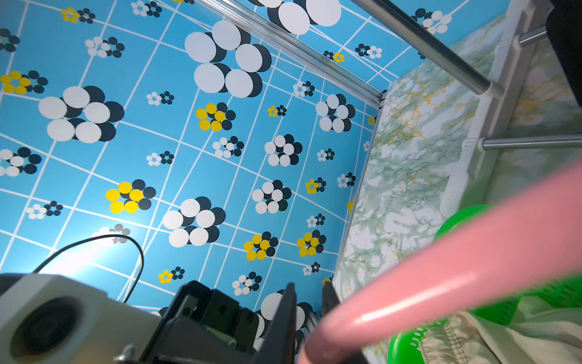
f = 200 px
Quick one: depth of the surface at <195, 235>, in cm? Round it. Don't use digits.
Fifty-seven centimetres.
I want to know how far the surface at <219, 42> is from the surface at <430, 36>. Report lengths in cm. Round it. Don't use digits.
Fifty-five centimetres.
Has the surface at <162, 278> got more than 100 centimetres of space between it and the camera? Reply YES or NO.
NO.
